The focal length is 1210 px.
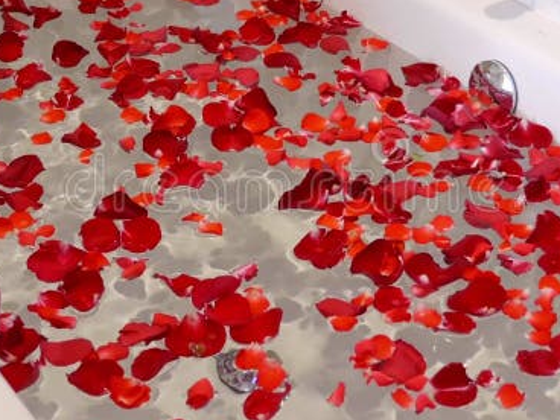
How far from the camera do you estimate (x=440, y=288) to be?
4.97 ft

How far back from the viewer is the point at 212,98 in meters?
1.88

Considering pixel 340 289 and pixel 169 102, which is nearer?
pixel 340 289

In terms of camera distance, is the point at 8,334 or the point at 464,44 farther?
the point at 464,44

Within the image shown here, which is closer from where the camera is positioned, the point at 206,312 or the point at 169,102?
the point at 206,312

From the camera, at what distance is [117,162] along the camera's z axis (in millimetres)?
1767

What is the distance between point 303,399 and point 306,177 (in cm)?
40

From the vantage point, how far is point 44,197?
1715 millimetres

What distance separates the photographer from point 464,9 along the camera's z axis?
1.77 meters

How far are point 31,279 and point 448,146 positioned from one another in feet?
1.98

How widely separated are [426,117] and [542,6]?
0.23 meters

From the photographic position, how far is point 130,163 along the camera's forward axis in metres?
1.76

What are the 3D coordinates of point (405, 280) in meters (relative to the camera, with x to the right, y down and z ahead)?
(0.16, 0.09, 1.53)

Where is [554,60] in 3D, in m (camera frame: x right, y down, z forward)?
(0.37, -0.20, 1.64)

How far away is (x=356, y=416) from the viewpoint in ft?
4.48

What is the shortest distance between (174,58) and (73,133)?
0.81ft

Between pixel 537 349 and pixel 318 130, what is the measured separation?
52 cm

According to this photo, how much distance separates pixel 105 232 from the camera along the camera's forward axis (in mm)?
1624

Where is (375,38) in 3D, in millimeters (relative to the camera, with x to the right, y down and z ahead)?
(152, -274, 1933)

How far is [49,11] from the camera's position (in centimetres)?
207

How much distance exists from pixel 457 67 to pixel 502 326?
483 mm
